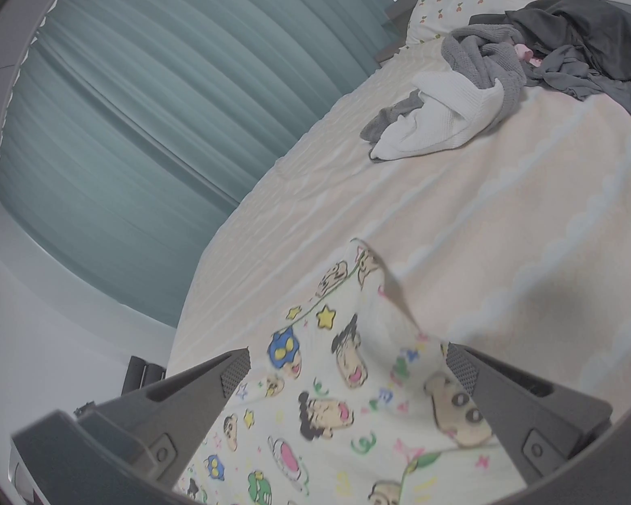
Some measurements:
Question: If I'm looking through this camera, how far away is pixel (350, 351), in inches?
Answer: 7 in

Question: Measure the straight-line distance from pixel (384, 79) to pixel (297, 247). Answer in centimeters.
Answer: 70 cm

